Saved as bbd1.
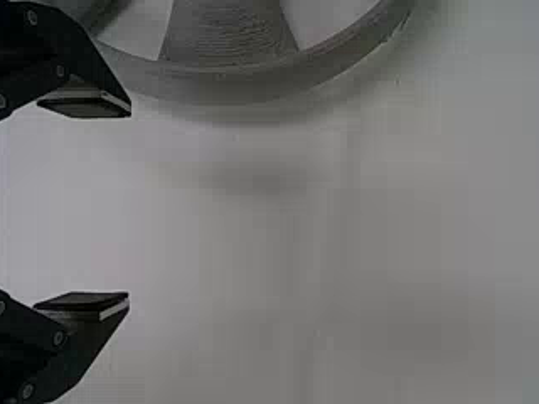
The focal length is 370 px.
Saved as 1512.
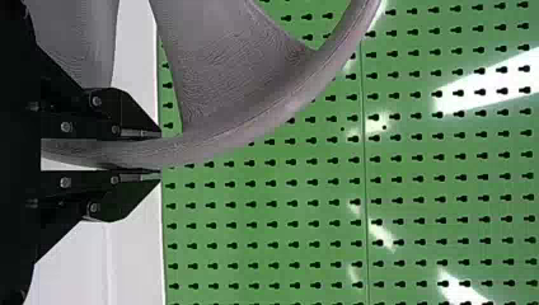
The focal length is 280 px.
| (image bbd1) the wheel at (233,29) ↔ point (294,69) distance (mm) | 55 |
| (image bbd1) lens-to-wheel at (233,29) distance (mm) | 231 |
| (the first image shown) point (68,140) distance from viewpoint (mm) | 250 |
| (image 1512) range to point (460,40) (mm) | 610 |
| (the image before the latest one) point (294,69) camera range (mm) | 207 |
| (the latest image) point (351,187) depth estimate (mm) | 645 |
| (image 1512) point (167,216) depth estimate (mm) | 674 |
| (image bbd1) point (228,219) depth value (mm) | 241 |
